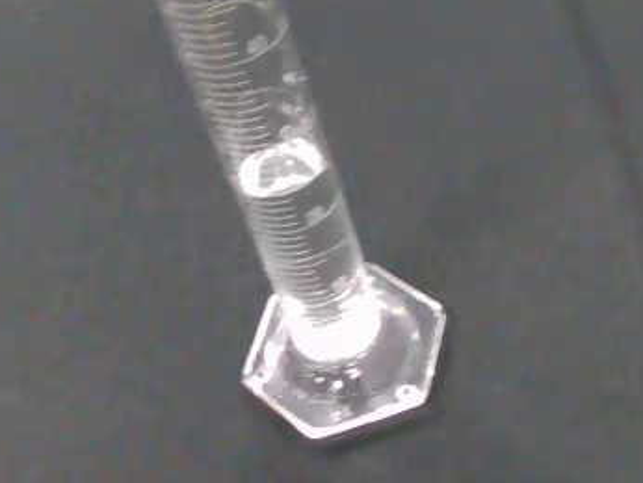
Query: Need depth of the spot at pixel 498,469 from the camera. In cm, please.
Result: 31.1 centimetres
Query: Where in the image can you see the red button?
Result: I can't spot any red button.
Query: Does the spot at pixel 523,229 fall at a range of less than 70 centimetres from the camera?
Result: yes
